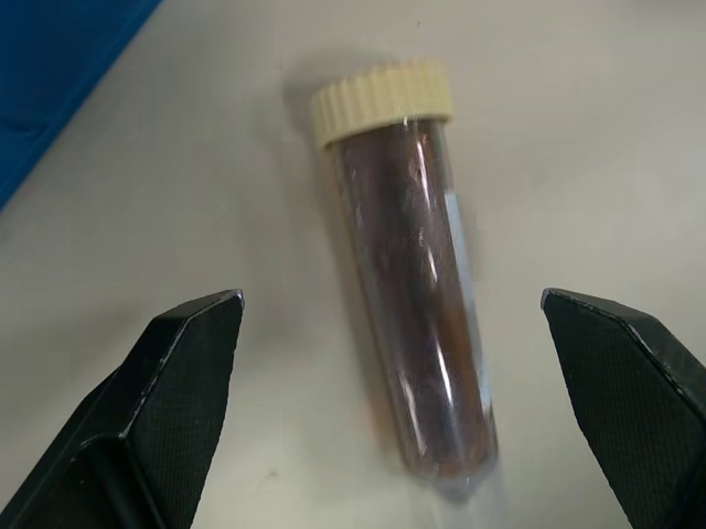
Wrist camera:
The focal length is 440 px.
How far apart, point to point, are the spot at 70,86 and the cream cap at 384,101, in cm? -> approx 9.1 centimeters
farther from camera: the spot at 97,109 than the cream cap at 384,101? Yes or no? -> Yes.
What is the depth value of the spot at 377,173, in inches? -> 4.2 inches, roughly.
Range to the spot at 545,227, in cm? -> I'd estimate 13.0 centimeters.
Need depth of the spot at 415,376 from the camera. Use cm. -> Close to 11.7 centimeters.
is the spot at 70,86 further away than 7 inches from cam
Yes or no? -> No.
